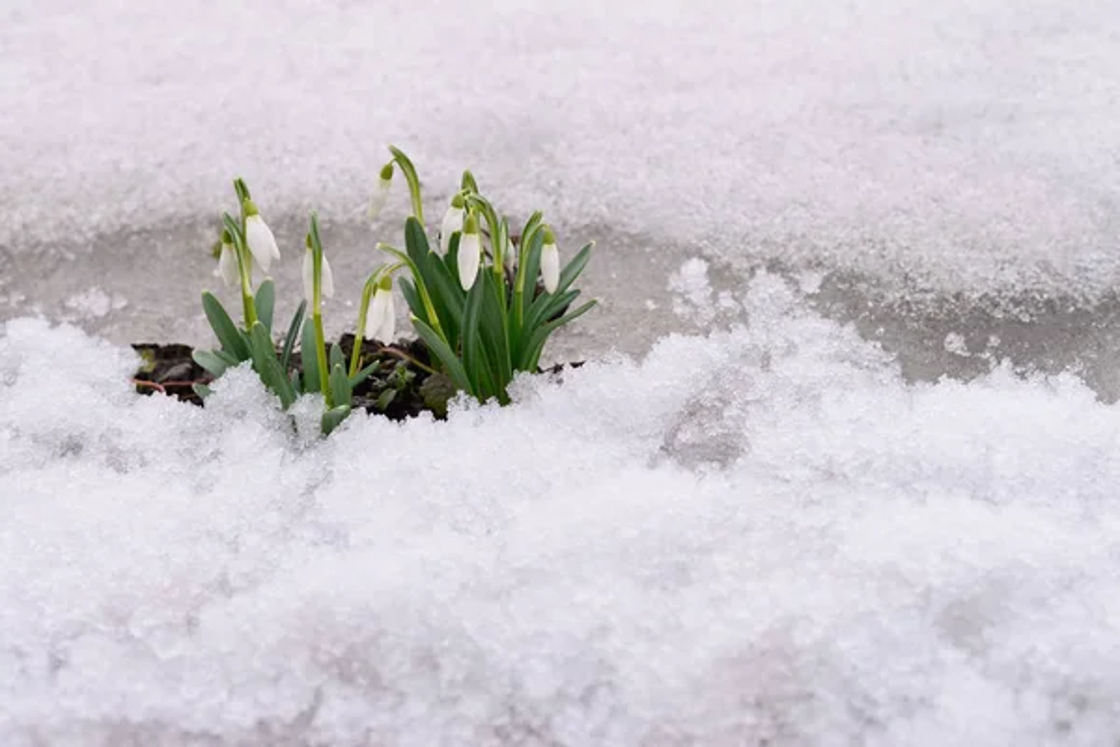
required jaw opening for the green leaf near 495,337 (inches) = 0.3
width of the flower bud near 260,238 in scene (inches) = 0.4
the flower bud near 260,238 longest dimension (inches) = 0.9
